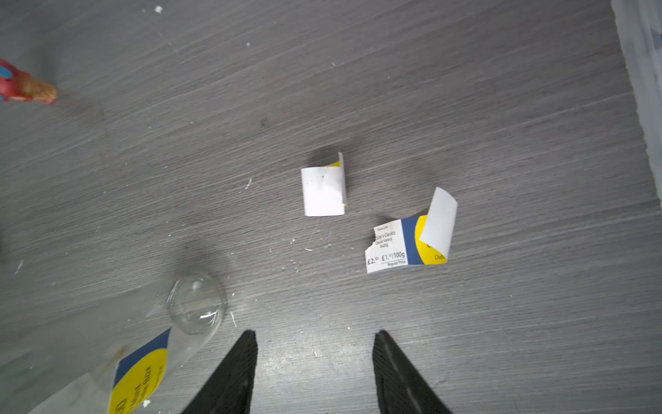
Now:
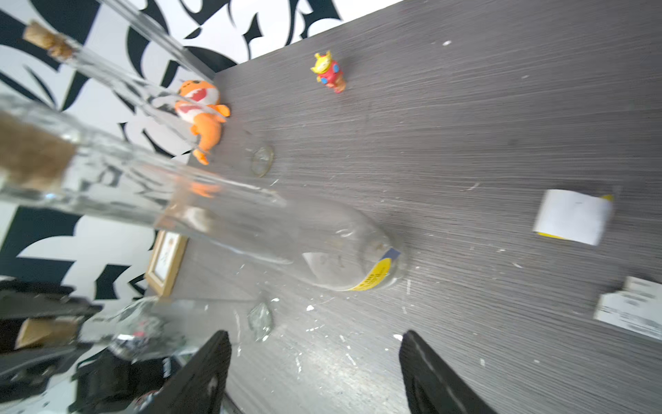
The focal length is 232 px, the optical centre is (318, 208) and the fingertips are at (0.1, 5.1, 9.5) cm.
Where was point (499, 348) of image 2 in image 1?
[322, 334]
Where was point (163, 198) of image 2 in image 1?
out of view
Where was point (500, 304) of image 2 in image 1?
[310, 293]
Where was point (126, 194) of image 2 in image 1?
out of view
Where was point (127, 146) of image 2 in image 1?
out of view
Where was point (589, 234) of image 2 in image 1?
[338, 204]
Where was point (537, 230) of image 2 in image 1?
[306, 214]
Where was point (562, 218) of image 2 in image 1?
[317, 195]
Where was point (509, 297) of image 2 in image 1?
[313, 282]
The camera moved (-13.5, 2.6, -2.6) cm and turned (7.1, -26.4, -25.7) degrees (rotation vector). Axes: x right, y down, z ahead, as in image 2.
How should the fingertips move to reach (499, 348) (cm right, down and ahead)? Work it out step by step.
Same point in image 1: (322, 334)
Lens distortion: small
With the camera's turn undone = (322, 334) rotated by (-7.1, 26.4, 25.7) degrees = (364, 396)
Shift in x = 364 - 499 = -135 px
Pixels from centre = 364 - 318 = 46 px
Depth = (focal length * move right - pixels from centre * move ahead) / shift = (232 * (-13.5) - 46 * (-2.6)) / (-135) = (-3132 - (-119.6)) / (-135) = -3012.4 / (-135) = 22.3 cm
Right of the camera: about 17.4 cm
Down from the camera: about 12.6 cm
From the fingertips = (right, down, depth) - fingertips = (17.4, 12.6, 22.3) - (0.1, 5.1, 9.5) = (17.3, 7.5, 12.8) cm
If I closed now, would that point be between the fingertips? no
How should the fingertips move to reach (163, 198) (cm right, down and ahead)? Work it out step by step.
Same point in image 1: out of view, so can't triangulate
Estimated depth: about 8.7 cm
Right of the camera = (x - centre x) * depth / focal length = (163 - 318) * 8.7 / 232 = -5.8 cm
Down from the camera = (y - centre y) * depth / focal length = (198 - 208) * 8.7 / 232 = -0.4 cm
From the fingertips = (right, down, depth) - fingertips = (-5.8, -0.4, 8.7) - (0.1, 5.1, 9.5) = (-5.9, -5.5, -0.8) cm
If I closed now, would that point be between the fingertips? no
